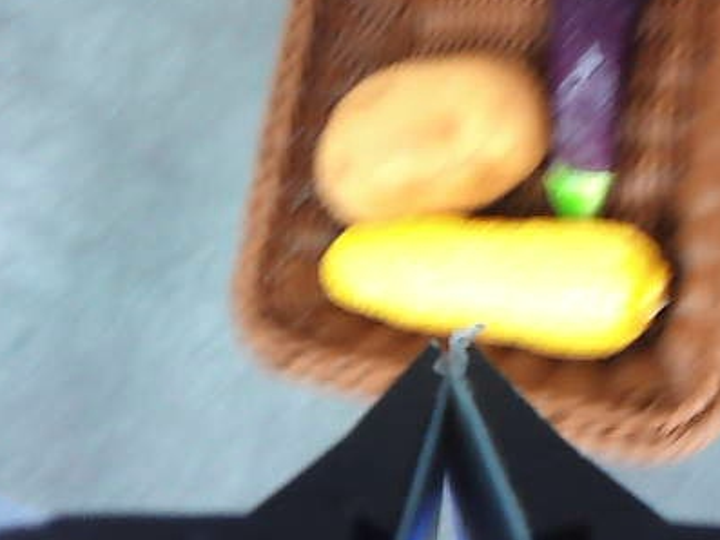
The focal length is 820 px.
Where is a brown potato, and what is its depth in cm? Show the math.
Location: (439, 133)
Endpoints: (317, 146), (548, 124)
Size in pixels = √((548 - 317)² + (146 - 124)²) = 232 px
Actual size ≈ 8.9 cm
Depth = focal length · actual size / size in pixels = 820 · 8.9 / 232 = 31.5 cm
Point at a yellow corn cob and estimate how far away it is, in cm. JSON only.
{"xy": [564, 289], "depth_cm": 29.0}
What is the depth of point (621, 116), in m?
0.309
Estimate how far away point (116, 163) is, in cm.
43.1
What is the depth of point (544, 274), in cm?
29.3
